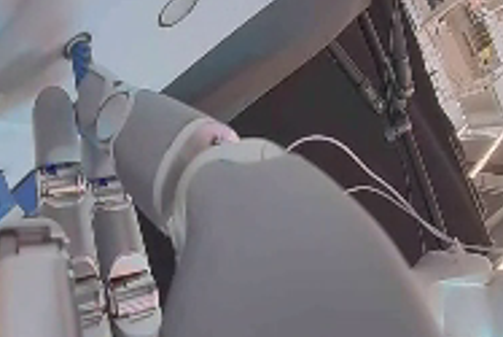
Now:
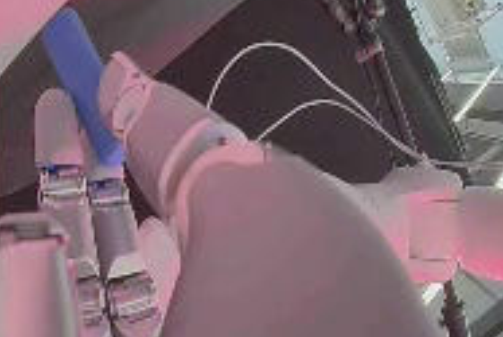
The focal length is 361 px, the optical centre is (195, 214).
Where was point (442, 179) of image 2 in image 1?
[473, 264]
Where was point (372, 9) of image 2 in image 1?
[402, 89]
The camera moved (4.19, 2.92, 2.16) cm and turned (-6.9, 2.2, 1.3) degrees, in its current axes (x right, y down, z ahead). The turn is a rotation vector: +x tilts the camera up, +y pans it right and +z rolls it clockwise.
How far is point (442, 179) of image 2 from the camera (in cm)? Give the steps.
In image 1: (473, 264)
Lens distortion: too large to triangulate
Depth by eye: about 37.6 cm
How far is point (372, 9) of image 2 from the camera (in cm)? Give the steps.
In image 1: (402, 89)
Lens distortion: too large to triangulate
Depth by eye: about 56.8 cm
